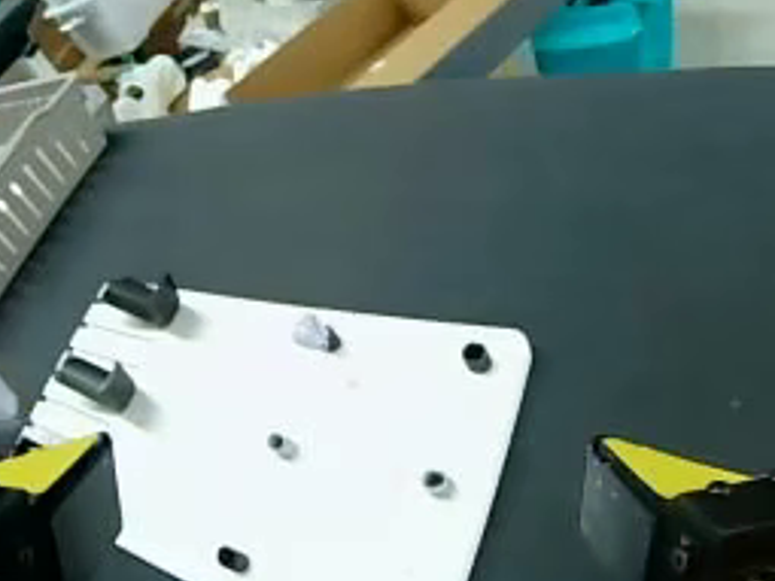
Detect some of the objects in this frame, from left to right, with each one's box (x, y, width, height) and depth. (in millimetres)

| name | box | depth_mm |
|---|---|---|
| black plastic part | [55, 356, 82, 58] | 323 |
| black plastic part | [100, 274, 79, 55] | 363 |

